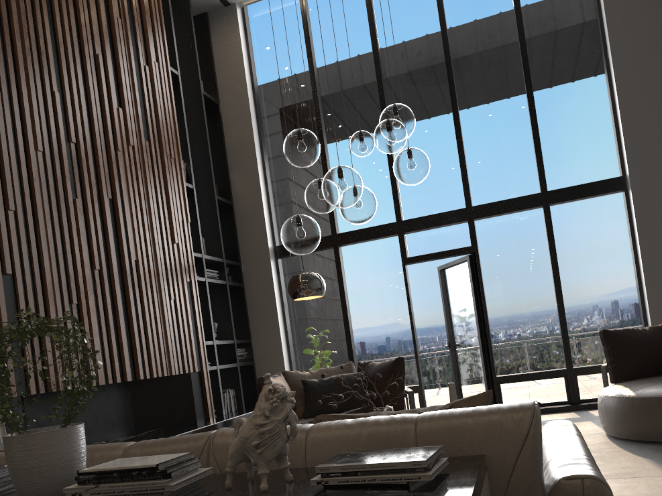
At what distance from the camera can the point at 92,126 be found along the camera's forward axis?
5.29 m

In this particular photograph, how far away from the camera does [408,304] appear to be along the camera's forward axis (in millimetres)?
7251

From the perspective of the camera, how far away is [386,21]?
792cm

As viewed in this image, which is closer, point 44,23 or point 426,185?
point 44,23

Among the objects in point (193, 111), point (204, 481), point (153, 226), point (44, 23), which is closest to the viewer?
point (204, 481)

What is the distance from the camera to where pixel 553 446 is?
1856 millimetres

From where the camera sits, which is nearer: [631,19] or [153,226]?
[153,226]

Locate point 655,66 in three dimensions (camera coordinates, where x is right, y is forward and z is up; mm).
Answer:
(3444, 6600, 1902)

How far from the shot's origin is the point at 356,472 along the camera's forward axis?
1279 millimetres

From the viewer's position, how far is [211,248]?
747cm

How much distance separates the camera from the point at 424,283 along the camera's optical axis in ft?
81.8

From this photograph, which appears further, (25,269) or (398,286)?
(398,286)

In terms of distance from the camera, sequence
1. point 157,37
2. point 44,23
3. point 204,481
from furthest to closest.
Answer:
1. point 157,37
2. point 44,23
3. point 204,481

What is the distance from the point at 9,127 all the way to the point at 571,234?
224 inches

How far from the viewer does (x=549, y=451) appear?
1818mm

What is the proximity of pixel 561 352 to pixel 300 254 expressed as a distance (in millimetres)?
4494

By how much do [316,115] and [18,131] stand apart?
4.17 metres

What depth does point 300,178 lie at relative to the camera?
8.03 meters

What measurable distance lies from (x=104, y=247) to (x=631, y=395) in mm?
4463

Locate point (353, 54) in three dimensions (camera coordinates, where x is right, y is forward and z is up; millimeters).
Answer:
(285, 8013, 2445)

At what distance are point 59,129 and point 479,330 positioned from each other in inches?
192

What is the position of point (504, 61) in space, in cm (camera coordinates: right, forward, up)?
(205, 739, 218)

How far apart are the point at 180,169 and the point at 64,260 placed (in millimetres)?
2230
